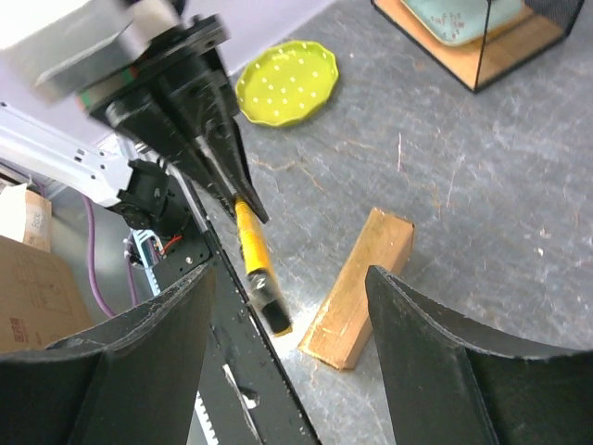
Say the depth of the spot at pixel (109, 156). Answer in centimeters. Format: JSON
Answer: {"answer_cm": 47.4}
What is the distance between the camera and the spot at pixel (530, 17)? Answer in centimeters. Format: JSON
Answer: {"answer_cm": 55.4}
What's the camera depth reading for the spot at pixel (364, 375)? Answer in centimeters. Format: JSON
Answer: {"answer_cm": 44.7}
